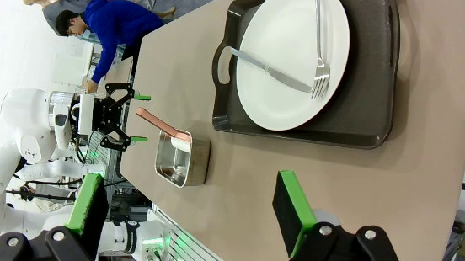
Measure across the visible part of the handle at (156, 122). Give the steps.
True size ≈ 14.0 cm
Endpoints: (136, 110), (190, 142)
Size in the image = √((190 - 136)² + (142 - 110)²) = 63 px
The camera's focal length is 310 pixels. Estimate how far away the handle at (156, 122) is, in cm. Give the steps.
Distance = focal length · true size / size in the image = 310 · 14.0 / 63 = 68.9 cm
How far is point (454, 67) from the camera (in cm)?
26.2
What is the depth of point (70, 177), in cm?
221.9
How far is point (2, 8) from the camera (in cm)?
401.4
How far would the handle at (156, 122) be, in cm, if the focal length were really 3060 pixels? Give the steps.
Distance = focal length · true size / size in the image = 3060 · 14.0 / 63 = 680.0 cm
